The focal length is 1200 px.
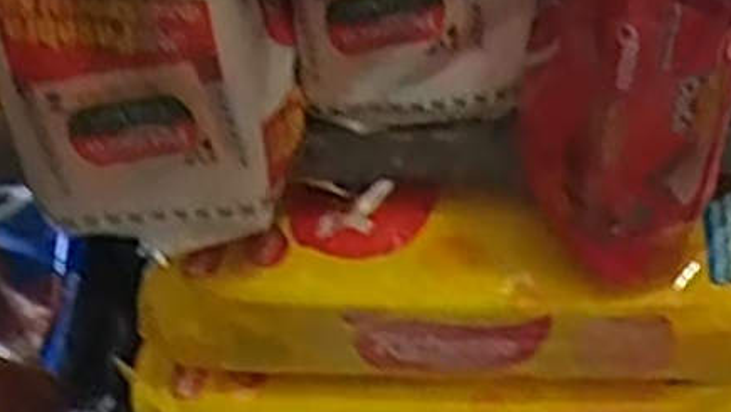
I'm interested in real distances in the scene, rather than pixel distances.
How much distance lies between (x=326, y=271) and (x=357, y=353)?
0.03m

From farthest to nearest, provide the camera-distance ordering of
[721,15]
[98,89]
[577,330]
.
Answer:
[577,330], [98,89], [721,15]

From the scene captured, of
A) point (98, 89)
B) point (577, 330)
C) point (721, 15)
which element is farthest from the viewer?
point (577, 330)

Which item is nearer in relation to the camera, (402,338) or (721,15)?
(721,15)

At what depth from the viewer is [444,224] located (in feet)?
1.32

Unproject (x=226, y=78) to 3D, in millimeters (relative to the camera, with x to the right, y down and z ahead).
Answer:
(-40, -36, 340)

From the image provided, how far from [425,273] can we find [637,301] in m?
0.07

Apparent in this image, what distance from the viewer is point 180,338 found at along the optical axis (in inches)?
16.26

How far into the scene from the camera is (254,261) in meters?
0.40

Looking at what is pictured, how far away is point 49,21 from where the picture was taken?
33.2cm

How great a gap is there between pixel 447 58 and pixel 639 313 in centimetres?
10.0

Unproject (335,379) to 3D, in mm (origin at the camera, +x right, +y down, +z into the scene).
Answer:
(-10, 59, 414)

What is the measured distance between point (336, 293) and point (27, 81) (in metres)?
0.12

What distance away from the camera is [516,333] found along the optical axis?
1.263ft

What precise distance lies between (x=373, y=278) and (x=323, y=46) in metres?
0.08

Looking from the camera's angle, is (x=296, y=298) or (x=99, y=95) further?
(x=296, y=298)

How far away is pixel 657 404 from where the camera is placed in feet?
1.30

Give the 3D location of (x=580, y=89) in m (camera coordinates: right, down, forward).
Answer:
(0.059, -0.032, 0.326)

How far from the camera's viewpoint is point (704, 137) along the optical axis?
1.069 feet

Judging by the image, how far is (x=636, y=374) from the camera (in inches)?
15.42

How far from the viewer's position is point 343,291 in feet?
1.28

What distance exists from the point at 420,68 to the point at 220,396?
138mm

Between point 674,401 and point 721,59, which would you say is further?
point 674,401
